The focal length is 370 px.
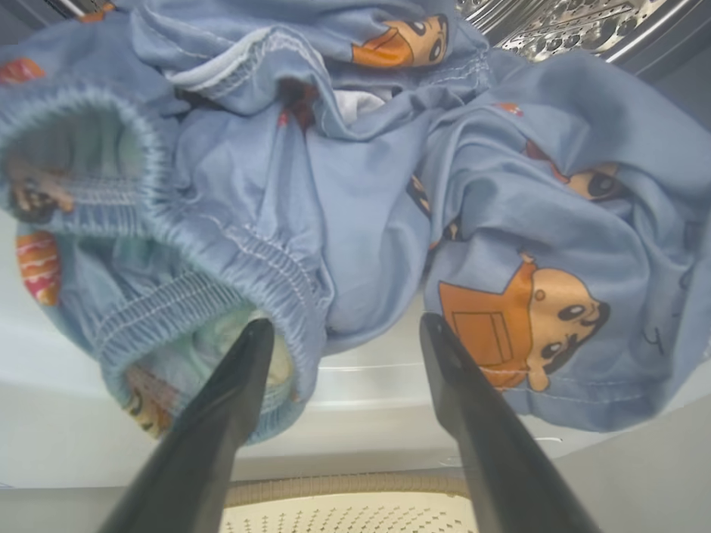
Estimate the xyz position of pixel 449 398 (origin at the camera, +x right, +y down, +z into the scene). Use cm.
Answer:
(2.0, 2.8, 7.8)

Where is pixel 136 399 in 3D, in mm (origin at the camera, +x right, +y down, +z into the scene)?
(-56, 34, 93)

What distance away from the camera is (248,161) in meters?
0.096

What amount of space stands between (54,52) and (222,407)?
93 mm

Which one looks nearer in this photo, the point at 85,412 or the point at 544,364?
the point at 544,364

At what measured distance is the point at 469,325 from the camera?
107 millimetres

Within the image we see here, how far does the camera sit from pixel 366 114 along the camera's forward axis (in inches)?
4.16

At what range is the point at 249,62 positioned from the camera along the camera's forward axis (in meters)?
0.095

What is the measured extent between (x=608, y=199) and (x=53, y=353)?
0.197 meters

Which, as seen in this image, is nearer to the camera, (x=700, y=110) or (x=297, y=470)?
(x=700, y=110)

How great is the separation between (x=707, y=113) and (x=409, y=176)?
4.31 inches

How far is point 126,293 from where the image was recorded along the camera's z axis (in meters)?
0.088

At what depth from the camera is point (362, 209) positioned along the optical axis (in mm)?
98

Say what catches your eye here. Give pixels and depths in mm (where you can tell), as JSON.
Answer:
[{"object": "steel perforated drum", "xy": [554, 26]}, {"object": "light blue fabric clothes", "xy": [364, 223], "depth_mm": 98}]

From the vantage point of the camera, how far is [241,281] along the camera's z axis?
7.8 centimetres

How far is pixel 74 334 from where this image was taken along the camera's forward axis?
9.3 centimetres

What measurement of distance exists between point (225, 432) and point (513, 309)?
0.258 feet

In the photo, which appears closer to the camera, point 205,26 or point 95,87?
point 95,87
